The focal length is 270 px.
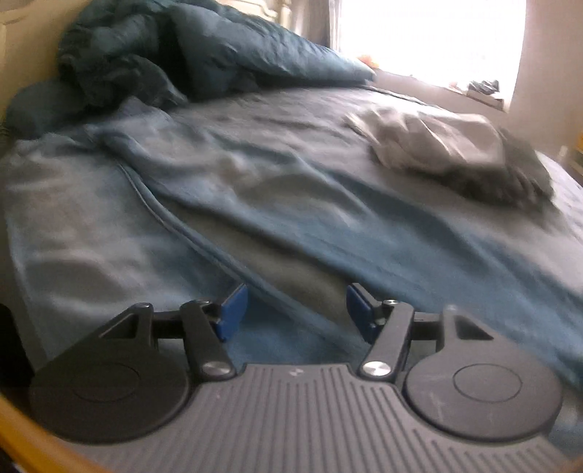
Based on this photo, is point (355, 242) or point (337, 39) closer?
point (355, 242)

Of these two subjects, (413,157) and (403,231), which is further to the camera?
(413,157)

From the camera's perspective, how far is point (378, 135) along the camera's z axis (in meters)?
0.407

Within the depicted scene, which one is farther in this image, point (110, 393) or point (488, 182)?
point (488, 182)

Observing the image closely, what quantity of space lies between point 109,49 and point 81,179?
40.8 centimetres

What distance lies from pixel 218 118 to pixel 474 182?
48.4 centimetres

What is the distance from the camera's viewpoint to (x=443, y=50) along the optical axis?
5.944 ft

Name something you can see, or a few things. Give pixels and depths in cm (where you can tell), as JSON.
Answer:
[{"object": "large blue garment", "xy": [226, 189], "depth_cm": 27.1}, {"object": "dark teal duvet", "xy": [153, 55]}, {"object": "bright window", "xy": [430, 36]}, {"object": "crumpled grey garment", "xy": [452, 149], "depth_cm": 32.8}]

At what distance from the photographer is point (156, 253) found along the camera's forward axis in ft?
0.592

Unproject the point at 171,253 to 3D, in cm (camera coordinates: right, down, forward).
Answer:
(-9.0, 1.7, 18.3)

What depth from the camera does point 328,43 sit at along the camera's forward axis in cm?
175.4

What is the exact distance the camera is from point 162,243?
0.619ft

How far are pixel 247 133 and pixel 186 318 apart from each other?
406mm

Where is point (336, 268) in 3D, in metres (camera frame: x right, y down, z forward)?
(0.028, 0.027, 0.191)

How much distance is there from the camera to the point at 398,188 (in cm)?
31.9

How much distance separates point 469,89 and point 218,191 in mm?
2391

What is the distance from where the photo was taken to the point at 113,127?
1.089 ft

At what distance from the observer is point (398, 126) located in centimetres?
35.8
